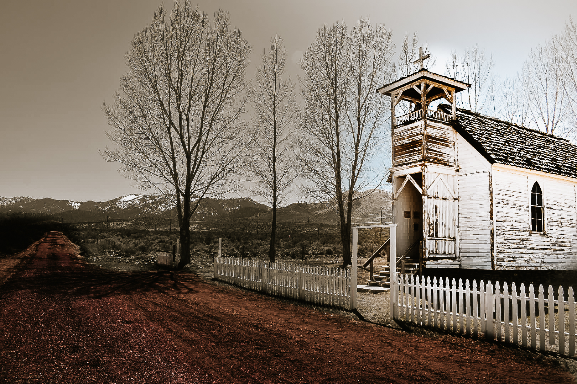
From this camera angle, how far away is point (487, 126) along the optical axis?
17.9 m

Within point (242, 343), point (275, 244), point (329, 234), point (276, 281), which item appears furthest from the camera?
point (329, 234)

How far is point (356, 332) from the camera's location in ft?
26.5

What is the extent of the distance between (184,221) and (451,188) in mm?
16167

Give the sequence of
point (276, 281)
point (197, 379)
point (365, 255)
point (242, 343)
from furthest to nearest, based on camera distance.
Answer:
point (365, 255) > point (276, 281) > point (242, 343) > point (197, 379)

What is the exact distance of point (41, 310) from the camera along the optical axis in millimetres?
9148

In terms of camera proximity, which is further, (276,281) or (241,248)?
(241,248)

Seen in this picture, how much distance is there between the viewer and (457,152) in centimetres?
1585

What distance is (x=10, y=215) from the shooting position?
2936 inches

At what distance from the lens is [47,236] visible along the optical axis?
173 feet

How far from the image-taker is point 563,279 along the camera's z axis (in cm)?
1625

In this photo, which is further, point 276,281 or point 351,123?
point 351,123

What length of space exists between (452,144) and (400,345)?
11263 mm

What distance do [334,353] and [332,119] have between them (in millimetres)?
19095

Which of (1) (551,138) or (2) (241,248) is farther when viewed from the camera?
(2) (241,248)

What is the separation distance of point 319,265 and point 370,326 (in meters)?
17.7

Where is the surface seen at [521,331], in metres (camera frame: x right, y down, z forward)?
(4.69, 2.80, 7.34)

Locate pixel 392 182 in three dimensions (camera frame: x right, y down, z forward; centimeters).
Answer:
(482, -45, 1694)

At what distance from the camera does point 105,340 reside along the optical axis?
666cm

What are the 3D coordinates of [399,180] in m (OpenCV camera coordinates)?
(5.21, -0.56, 17.08)

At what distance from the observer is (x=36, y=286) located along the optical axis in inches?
514

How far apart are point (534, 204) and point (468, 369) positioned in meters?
12.9

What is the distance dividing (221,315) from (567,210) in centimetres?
1680
